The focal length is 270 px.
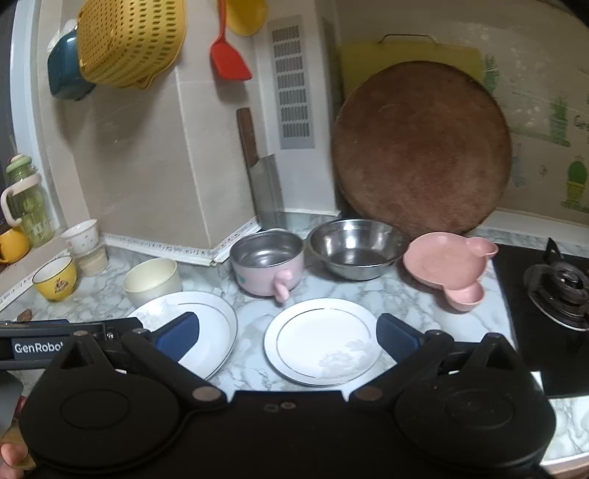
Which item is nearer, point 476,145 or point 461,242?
point 476,145

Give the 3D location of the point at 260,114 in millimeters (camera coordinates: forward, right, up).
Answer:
(548, -62, 299)

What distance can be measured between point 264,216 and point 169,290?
257 mm

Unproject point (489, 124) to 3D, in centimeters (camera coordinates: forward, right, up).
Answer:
(37.9, 38.3, 24.0)

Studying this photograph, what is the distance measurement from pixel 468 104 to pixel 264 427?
0.565 meters

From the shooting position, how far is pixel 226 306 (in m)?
0.415

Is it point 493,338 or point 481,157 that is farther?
point 481,157

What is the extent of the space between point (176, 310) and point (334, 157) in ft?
1.358

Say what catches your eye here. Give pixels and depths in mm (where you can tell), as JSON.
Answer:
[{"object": "pink dish", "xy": [447, 267], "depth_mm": 467}, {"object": "pink pot", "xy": [268, 262]}, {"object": "steel bowl", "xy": [355, 249], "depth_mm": 544}, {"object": "small plate", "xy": [324, 341], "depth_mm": 357}]

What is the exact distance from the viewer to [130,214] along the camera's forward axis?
53.9 centimetres

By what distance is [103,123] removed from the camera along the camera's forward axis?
0.441 meters

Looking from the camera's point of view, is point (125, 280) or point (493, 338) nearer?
point (493, 338)

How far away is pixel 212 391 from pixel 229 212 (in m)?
0.469

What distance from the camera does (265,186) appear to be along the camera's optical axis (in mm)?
572

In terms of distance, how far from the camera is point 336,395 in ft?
0.189

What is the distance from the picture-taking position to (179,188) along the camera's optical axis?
434 millimetres

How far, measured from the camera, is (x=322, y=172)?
57.8 centimetres

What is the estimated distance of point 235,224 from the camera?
52.8 centimetres
